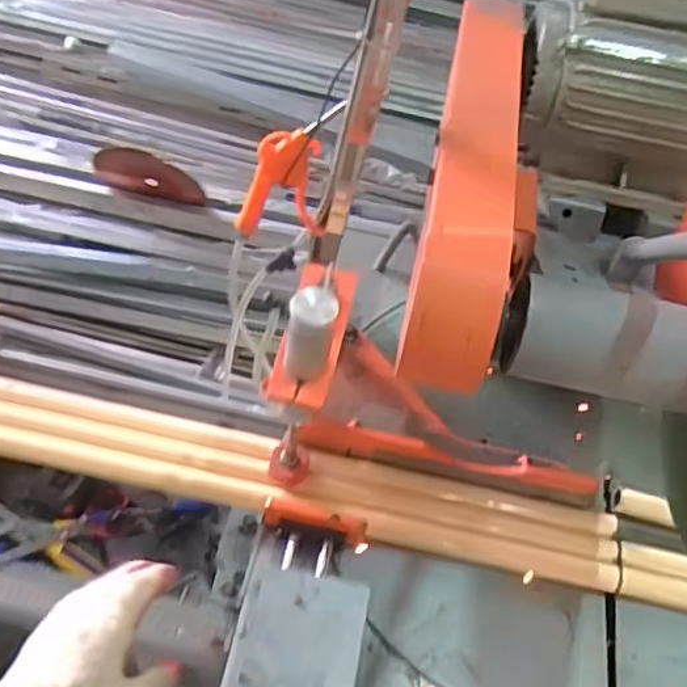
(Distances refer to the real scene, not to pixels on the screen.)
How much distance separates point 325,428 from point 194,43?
1740mm

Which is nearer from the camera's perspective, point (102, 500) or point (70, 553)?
point (70, 553)

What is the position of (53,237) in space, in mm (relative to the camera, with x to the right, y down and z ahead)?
(-726, -264, 1848)

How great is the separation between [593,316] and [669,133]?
13.00 inches

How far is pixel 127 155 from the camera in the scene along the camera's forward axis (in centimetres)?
184.0

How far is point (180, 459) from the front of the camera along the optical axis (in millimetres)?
784

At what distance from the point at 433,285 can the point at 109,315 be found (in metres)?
1.37

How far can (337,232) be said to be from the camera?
0.82 m

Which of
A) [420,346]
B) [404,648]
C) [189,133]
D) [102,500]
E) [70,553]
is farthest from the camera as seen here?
[189,133]

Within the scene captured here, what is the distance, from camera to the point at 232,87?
7.067 ft

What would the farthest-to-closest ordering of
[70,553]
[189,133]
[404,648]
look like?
[189,133]
[70,553]
[404,648]

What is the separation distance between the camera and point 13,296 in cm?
177.9

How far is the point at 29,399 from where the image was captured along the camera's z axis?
845mm

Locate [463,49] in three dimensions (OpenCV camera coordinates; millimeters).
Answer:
(123, -302, 759)

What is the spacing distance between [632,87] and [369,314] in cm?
41.6

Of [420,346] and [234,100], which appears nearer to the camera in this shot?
[420,346]

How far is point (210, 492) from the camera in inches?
29.71

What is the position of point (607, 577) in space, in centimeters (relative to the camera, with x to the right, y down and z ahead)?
(27.6, 24.5, 77.3)

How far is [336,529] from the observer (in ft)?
2.46

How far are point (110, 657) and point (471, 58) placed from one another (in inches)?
24.57

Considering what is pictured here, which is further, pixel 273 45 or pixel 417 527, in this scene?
pixel 273 45

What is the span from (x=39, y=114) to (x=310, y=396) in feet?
6.18

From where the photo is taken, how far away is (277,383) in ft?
1.99
